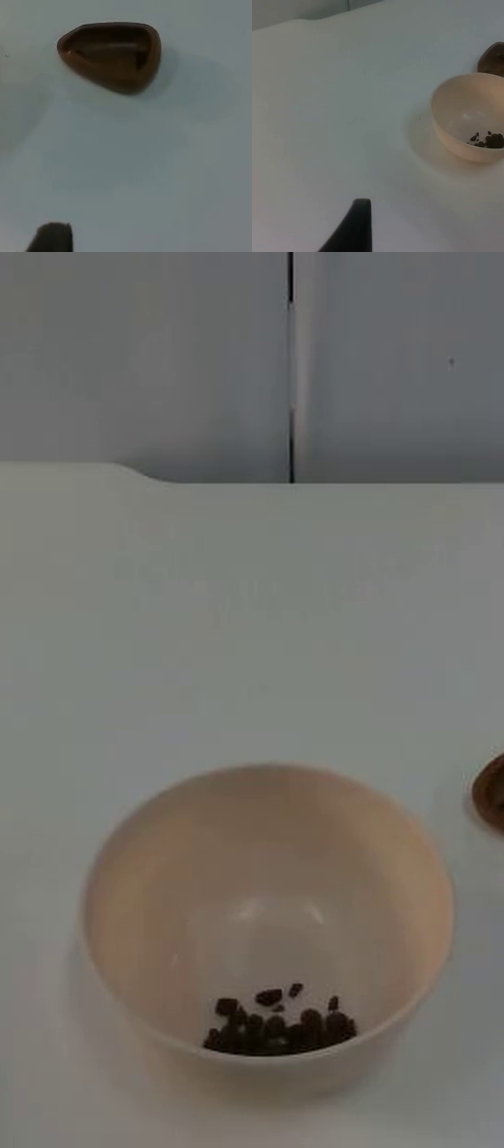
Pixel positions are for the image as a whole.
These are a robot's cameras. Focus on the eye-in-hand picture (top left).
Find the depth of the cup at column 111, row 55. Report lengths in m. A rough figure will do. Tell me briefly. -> Maybe 0.52m.
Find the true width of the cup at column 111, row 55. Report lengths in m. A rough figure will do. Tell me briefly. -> I'd estimate 0.09m.
